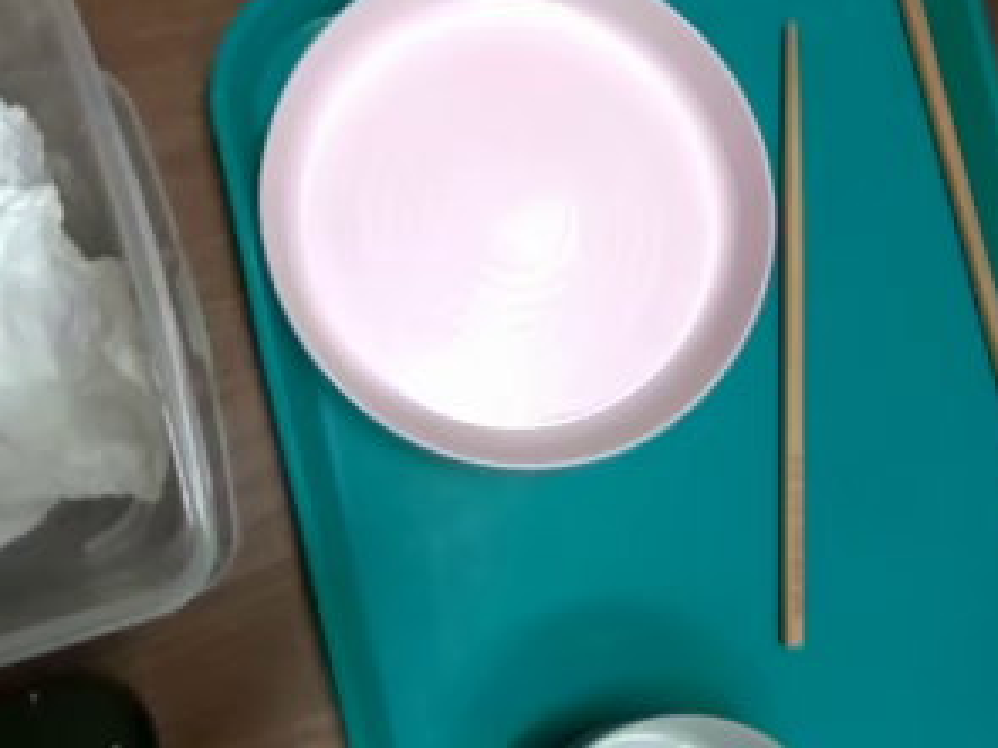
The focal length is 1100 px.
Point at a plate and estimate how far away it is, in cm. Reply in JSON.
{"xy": [515, 187], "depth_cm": 40.8}
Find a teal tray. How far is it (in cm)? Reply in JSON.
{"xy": [546, 600], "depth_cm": 40.5}
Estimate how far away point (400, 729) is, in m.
0.393
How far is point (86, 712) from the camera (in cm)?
37.2
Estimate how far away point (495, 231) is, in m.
0.406
